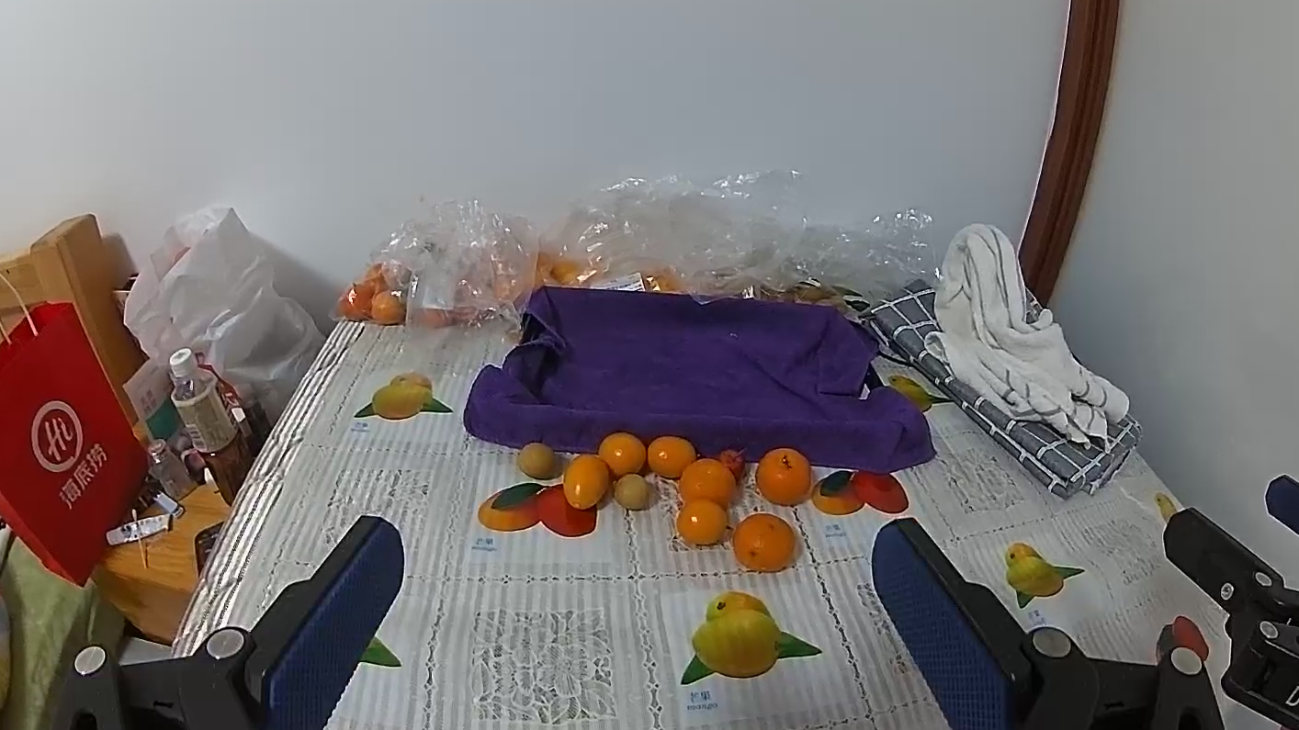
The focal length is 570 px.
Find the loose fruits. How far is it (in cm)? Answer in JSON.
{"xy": [685, 487], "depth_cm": 38.7}
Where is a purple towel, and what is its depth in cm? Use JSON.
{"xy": [694, 376], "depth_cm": 52.7}
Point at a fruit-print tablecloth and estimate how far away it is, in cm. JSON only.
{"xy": [557, 661], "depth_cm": 28.6}
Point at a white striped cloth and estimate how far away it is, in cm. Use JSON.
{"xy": [1007, 340], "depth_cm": 48.5}
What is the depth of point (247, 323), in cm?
53.7
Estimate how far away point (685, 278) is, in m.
0.614
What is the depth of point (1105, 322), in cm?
59.6
